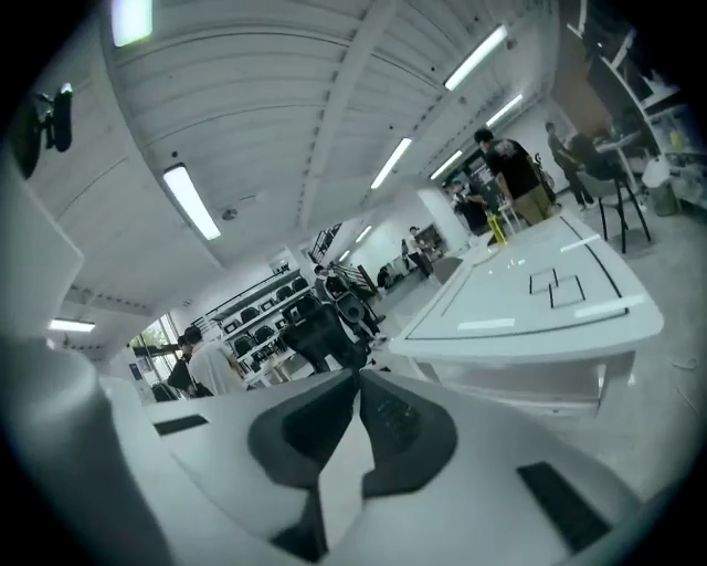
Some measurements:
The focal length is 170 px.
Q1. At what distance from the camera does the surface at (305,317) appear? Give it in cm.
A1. 124.7 cm from the camera.

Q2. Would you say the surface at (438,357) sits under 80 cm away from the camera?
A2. yep

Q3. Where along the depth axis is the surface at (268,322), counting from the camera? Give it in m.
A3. Somewhere near 2.787 m.

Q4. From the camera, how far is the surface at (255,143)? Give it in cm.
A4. 138.1 cm from the camera.

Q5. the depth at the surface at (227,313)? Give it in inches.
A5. Estimated at 102.0 in.

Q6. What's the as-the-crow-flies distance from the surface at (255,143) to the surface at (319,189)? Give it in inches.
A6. Best guess: 67.2 in.

